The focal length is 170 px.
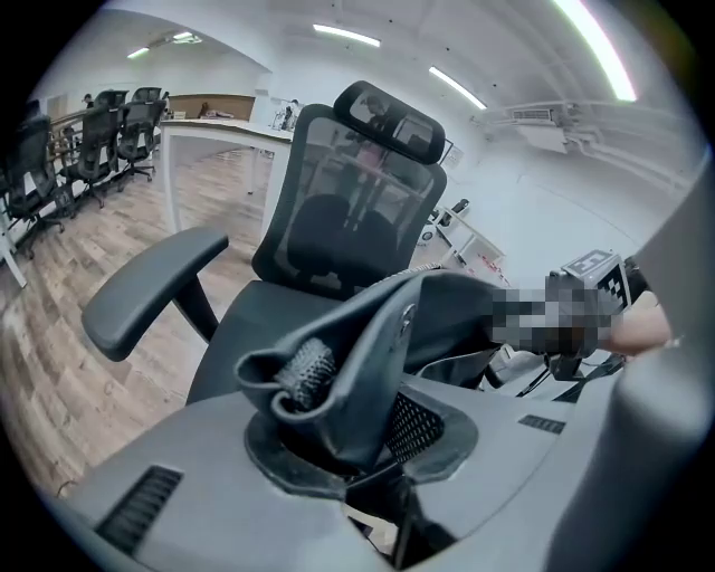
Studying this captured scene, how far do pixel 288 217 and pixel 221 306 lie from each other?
0.683 metres

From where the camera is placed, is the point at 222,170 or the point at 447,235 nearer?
the point at 222,170

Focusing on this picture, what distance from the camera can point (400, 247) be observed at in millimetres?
542

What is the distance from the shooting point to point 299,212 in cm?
43.0

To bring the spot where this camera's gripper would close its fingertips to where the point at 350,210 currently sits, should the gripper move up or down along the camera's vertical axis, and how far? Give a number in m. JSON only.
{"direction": "up", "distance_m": 0.269}

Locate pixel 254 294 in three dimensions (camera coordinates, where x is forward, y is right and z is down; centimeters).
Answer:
(39.7, -27.0, 2.8)

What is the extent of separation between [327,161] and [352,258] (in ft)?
0.976

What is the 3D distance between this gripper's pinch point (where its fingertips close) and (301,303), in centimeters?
38.5

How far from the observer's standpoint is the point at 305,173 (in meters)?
0.406

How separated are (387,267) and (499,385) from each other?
43.7 cm

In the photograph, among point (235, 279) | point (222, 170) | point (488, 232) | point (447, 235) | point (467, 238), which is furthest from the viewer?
point (447, 235)

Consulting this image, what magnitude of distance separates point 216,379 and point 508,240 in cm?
369.7

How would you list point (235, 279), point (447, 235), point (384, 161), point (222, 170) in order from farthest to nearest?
1. point (447, 235)
2. point (222, 170)
3. point (235, 279)
4. point (384, 161)

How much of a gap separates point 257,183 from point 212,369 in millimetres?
2537

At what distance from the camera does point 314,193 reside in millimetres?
429

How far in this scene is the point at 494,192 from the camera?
9.188ft

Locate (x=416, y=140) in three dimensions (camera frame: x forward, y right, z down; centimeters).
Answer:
(43.0, 18.7, -46.6)

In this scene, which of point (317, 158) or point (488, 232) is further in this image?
point (488, 232)

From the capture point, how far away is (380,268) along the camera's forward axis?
54.6 cm

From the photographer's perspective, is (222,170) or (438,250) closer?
(222,170)

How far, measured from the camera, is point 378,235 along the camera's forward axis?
514 millimetres

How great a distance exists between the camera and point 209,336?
28.2cm

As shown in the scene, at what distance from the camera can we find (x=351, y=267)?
529 millimetres

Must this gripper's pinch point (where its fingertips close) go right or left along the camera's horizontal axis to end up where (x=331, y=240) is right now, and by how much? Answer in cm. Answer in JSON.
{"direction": "left", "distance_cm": 8.7}

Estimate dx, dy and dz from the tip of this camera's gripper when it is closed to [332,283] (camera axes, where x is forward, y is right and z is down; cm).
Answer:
(43.8, -9.3, -5.5)

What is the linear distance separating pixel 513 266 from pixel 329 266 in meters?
3.082

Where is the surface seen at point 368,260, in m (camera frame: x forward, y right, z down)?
(0.529, 0.032, -0.073)
